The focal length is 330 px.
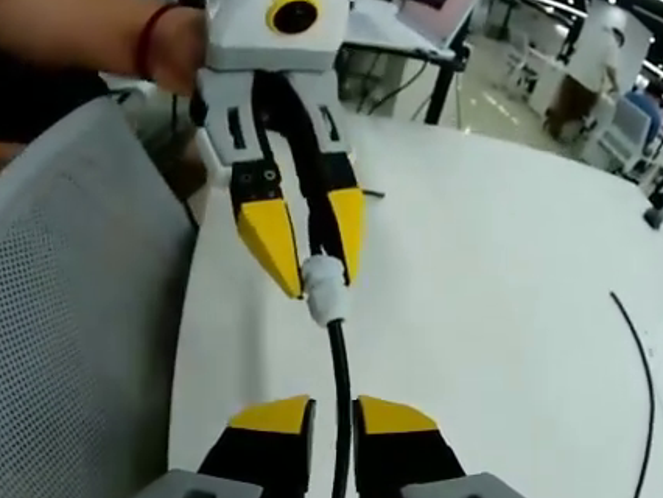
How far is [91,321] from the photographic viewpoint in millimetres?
183

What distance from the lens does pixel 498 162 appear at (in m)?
0.54

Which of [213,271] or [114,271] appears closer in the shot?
[114,271]

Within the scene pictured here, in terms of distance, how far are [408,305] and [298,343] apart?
0.11m

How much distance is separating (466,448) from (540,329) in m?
0.17

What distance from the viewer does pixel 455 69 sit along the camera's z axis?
59.5 centimetres

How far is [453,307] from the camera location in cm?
30.8

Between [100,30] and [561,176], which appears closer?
[100,30]

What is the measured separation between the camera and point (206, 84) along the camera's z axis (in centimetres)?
14.4

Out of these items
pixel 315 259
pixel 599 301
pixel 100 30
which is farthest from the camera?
pixel 599 301

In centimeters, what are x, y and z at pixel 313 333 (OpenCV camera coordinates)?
(-1.5, 7.0, 26.7)

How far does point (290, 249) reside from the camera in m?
0.14

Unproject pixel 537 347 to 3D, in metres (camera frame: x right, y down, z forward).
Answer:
(0.218, 0.105, 0.289)

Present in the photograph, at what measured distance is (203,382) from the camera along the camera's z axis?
0.22 m

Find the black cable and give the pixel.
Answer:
(340,380)

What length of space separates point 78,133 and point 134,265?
0.12m

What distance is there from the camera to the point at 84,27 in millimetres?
166

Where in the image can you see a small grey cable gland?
(322, 284)

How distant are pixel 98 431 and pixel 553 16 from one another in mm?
6455
